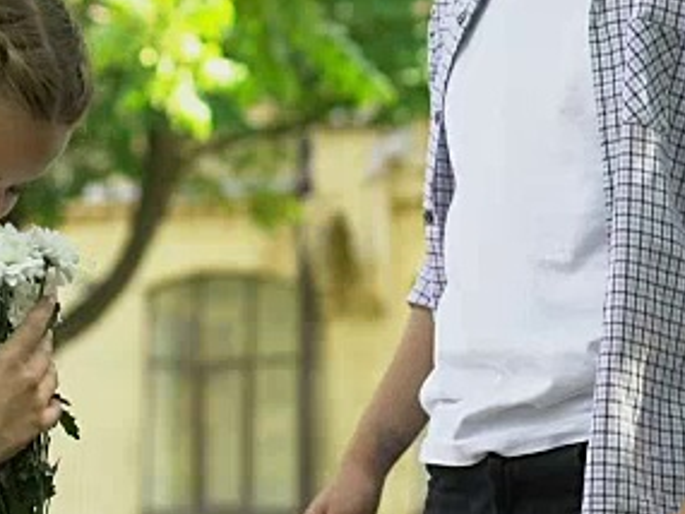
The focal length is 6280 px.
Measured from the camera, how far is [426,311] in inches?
311

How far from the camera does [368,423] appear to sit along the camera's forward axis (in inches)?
313

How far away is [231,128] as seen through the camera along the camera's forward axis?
156 feet

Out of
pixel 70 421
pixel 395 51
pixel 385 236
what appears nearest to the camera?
pixel 70 421

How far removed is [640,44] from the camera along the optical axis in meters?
6.98

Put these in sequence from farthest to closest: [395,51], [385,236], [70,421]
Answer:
[385,236]
[395,51]
[70,421]

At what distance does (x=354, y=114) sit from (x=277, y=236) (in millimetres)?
15150

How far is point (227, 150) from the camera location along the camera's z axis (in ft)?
179

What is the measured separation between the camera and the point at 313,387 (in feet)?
218

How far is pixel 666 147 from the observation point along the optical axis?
697cm

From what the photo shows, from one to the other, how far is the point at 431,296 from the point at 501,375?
0.76 meters

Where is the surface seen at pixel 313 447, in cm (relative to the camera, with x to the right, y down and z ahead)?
(-30, 201, 6614)

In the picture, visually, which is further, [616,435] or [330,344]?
[330,344]

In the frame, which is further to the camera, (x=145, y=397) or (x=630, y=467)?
(x=145, y=397)

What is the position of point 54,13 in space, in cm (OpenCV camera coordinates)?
(-30, -25, 642)

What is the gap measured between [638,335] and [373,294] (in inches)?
2314

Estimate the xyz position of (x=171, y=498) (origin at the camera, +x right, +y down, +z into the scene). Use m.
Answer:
(-1.83, 2.59, 67.32)

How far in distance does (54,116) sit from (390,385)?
1786mm

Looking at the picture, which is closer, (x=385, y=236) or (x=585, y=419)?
(x=585, y=419)

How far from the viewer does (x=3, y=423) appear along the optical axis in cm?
611

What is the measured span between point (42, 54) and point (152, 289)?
62604 mm

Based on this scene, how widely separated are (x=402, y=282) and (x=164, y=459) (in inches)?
143

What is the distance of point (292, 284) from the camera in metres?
67.4
